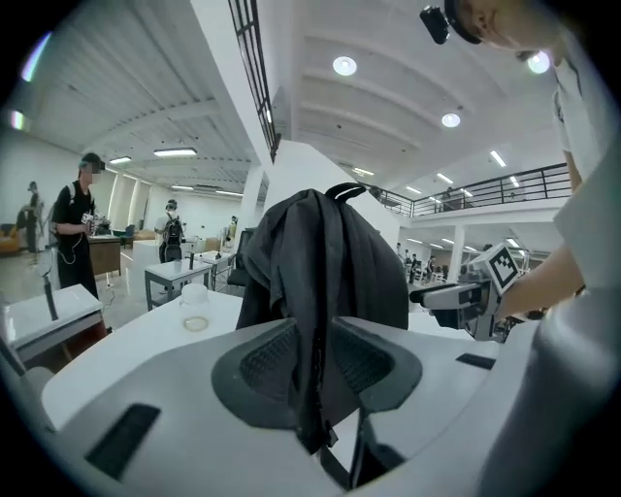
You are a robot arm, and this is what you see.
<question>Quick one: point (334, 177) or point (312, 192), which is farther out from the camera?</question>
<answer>point (334, 177)</answer>
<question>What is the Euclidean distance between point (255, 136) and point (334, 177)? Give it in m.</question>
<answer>2.3</answer>
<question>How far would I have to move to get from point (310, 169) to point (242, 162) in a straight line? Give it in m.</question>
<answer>1.7</answer>
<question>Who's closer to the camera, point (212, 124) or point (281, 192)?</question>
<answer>point (212, 124)</answer>
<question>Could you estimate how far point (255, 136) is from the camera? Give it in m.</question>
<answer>1.9</answer>
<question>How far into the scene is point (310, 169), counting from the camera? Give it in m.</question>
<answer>3.6</answer>
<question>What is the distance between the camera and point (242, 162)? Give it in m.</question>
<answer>3.0</answer>
